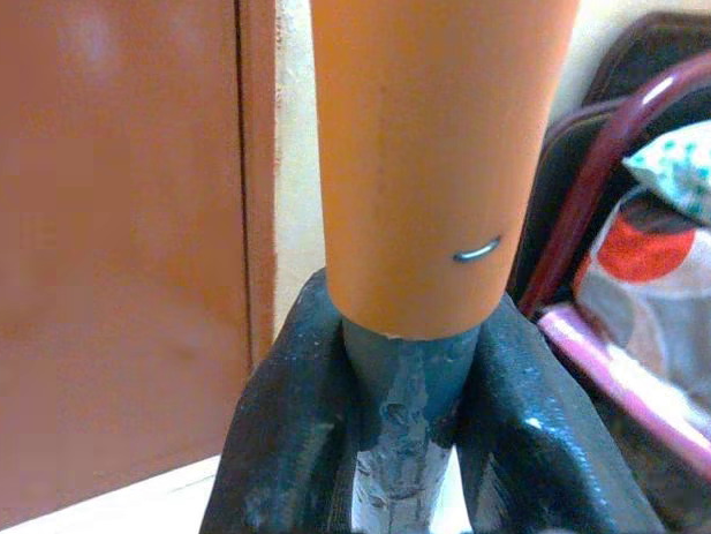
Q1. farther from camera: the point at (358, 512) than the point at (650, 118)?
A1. No.

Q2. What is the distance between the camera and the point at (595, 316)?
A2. Approx. 749 millimeters.

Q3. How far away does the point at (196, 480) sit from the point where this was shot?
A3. Approx. 837 millimeters.

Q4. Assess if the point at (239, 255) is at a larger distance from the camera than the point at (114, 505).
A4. No.

